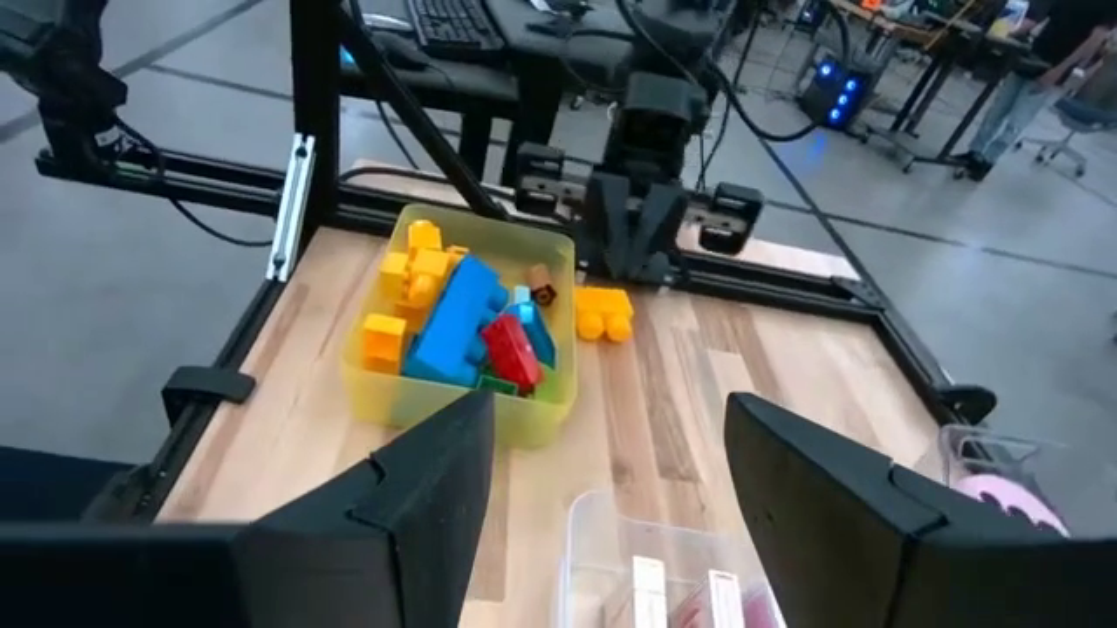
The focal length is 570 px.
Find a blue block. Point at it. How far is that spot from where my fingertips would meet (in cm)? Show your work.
Where the fingertips would meet: pixel (613, 414), depth: about 10.9 cm
Blue block: pixel (526, 311), depth: about 51.7 cm
Ahead = object depth - fingertip depth = 51.7 - 10.9 = 40.8 cm
Right of the fingertips: about -4.0 cm
Down from the fingertips: about -2.4 cm
Distance = sqrt(ahead^2 + right^2 + down^2) = sqrt(40.8^2 + (-4.0)^2 + (-2.4)^2) = 41.1 cm
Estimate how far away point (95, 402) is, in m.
1.323
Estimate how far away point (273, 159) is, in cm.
236.0
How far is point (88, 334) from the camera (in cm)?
146.1
